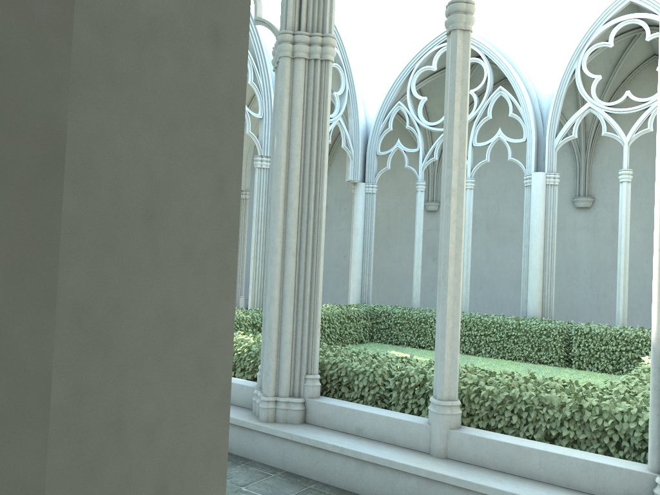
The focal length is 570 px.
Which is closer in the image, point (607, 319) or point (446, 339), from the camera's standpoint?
point (446, 339)

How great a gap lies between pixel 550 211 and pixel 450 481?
943 cm

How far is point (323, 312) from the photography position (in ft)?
39.2

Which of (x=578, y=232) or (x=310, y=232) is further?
(x=578, y=232)

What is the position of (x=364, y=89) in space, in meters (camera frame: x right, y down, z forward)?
(1.00, -4.56, 16.56)

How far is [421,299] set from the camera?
1870 centimetres

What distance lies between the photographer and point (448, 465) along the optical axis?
14.3 ft

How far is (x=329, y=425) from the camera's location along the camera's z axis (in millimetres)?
5206

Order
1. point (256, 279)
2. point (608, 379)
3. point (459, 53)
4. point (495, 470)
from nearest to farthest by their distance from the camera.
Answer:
point (495, 470)
point (459, 53)
point (608, 379)
point (256, 279)

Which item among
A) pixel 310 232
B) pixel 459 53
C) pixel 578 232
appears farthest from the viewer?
pixel 578 232

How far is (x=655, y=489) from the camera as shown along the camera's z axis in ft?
12.0

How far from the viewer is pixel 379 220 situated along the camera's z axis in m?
19.8

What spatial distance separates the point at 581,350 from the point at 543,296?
1702mm

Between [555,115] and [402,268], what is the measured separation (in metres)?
8.03

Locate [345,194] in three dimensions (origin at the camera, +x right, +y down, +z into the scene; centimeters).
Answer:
(57, -190, 2069)

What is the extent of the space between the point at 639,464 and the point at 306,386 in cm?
277

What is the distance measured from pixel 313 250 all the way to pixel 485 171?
527 inches

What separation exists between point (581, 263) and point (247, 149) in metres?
10.3

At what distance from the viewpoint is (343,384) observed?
5.66 meters

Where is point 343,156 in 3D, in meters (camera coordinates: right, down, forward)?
(0.50, -3.30, 20.83)

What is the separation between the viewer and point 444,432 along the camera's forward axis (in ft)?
14.9

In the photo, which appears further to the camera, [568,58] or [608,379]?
[568,58]

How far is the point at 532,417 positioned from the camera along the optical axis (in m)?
4.51
